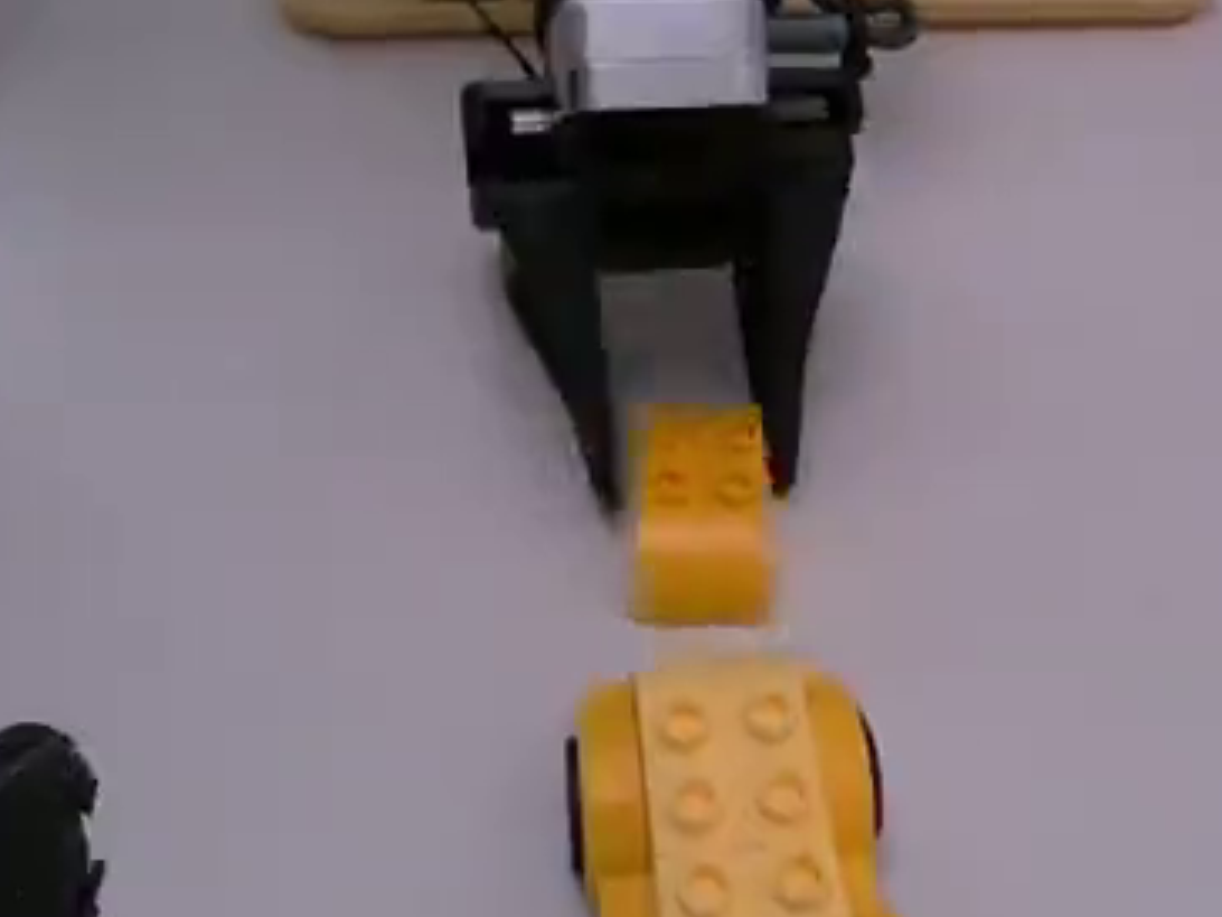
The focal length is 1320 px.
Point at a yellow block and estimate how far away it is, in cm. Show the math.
Pixel: (703, 562)
Edge pixels: (703, 411), (703, 623)
Size in pixels = 623 - 411 = 212 px
Physical size: about 5.2 cm
Distance = focal length * physical size / size in pixels = 1320 * 5.2 / 212 = 32.4 cm
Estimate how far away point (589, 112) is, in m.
0.259
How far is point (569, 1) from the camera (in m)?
0.259
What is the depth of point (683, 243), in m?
0.346
